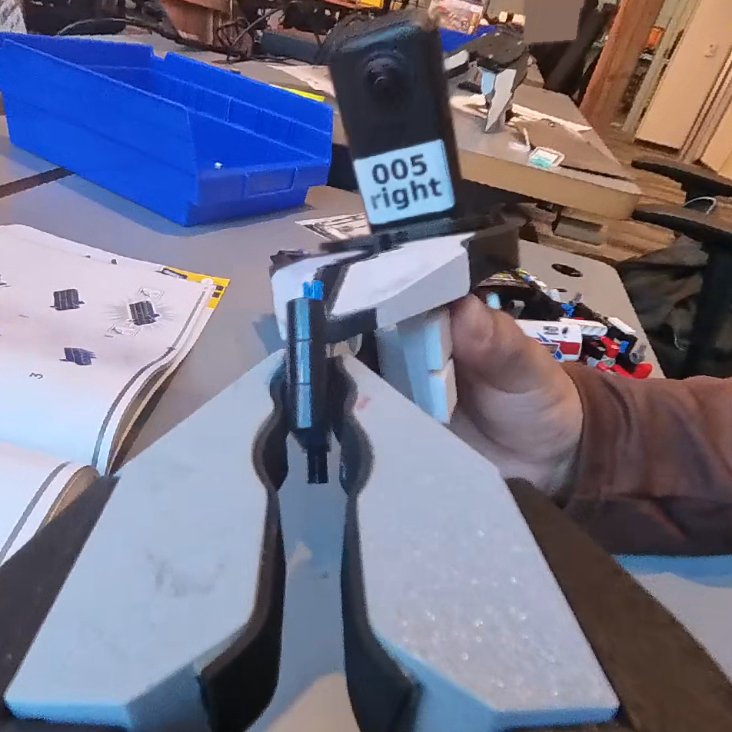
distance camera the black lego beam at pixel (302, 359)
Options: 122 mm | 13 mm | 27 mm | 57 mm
122 mm
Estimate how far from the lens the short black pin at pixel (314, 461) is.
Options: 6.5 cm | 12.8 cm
12.8 cm
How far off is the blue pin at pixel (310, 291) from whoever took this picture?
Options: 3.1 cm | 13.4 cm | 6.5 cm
13.4 cm
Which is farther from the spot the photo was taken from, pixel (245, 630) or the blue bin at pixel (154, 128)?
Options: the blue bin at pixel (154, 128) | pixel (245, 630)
the blue bin at pixel (154, 128)
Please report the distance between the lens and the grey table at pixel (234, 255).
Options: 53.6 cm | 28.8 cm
53.6 cm
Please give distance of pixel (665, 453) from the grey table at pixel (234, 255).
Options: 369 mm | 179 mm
369 mm
